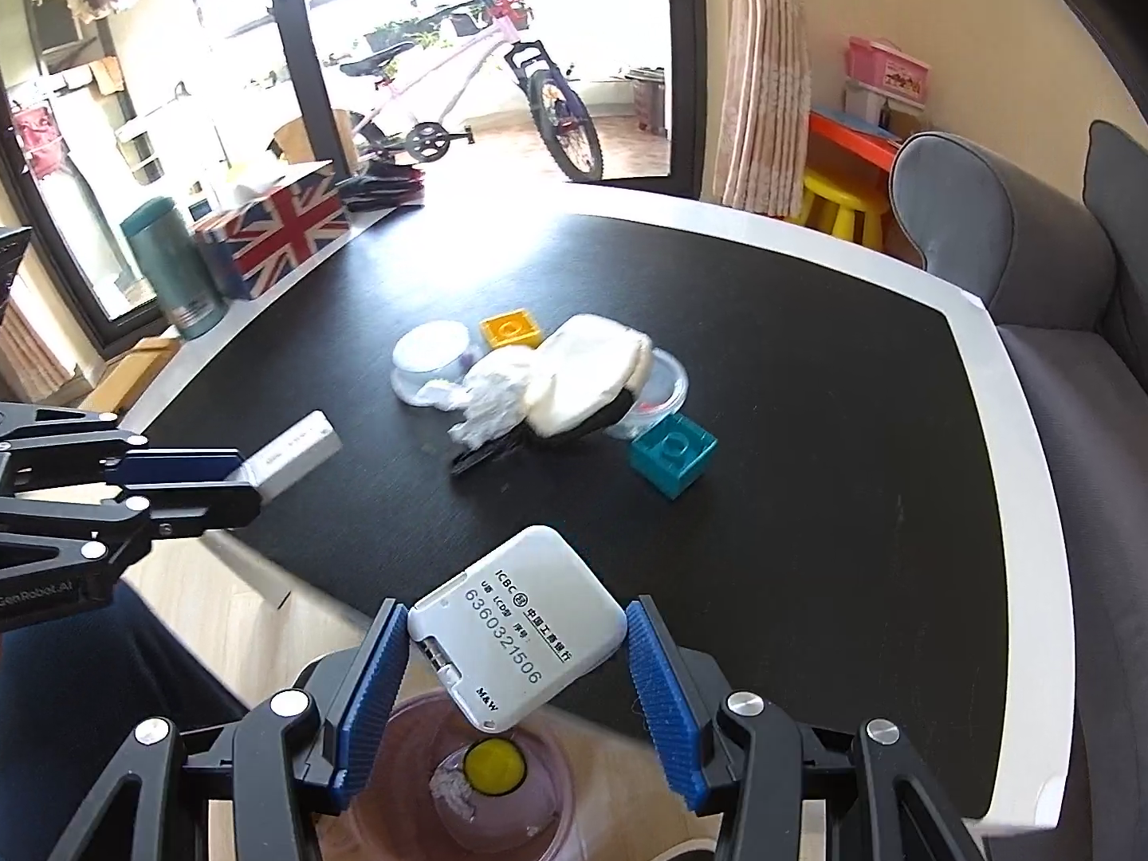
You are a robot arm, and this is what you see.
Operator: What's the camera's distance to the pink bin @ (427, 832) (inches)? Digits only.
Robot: 19.1
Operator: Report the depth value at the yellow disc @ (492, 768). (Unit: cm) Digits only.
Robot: 53.3
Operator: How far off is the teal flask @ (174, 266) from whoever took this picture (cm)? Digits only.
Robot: 36.3
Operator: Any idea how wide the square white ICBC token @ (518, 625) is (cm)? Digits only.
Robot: 4.7
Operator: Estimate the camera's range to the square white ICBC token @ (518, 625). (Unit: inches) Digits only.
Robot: 4.6
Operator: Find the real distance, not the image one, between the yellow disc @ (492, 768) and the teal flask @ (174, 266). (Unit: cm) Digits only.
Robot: 66.1
